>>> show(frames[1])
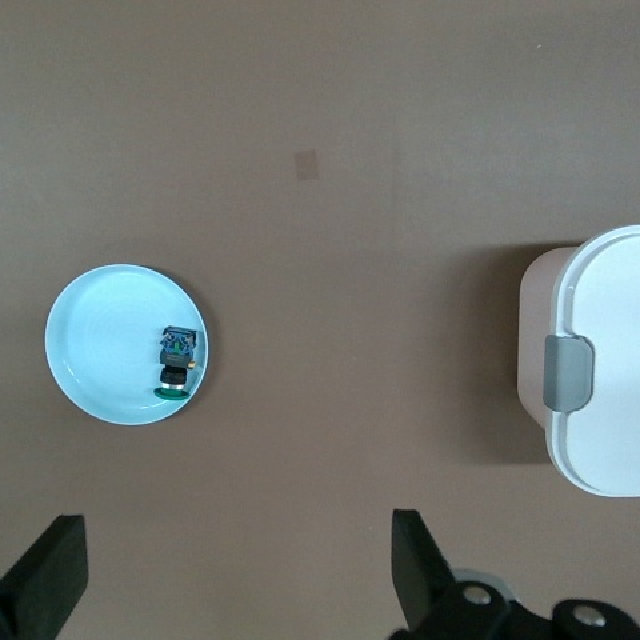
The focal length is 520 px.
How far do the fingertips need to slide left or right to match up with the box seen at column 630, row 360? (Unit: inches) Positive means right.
12.0
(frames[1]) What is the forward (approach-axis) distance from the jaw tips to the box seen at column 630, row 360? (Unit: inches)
10.3
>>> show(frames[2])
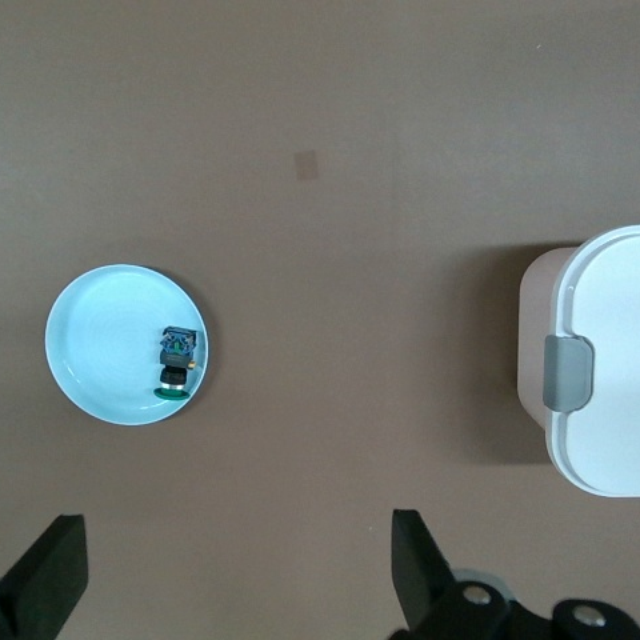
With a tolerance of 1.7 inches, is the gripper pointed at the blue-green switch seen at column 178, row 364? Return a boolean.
false
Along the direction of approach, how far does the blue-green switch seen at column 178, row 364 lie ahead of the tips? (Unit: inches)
15.9
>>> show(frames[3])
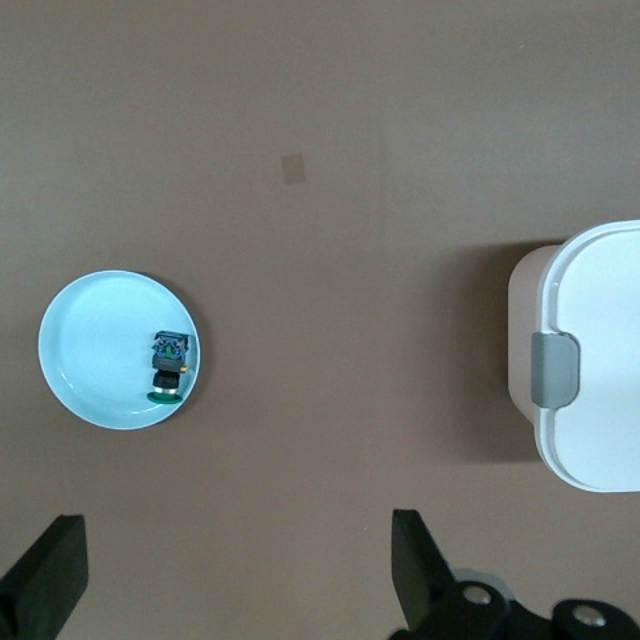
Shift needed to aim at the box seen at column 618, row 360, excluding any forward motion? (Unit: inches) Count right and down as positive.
[11.7, -0.4]
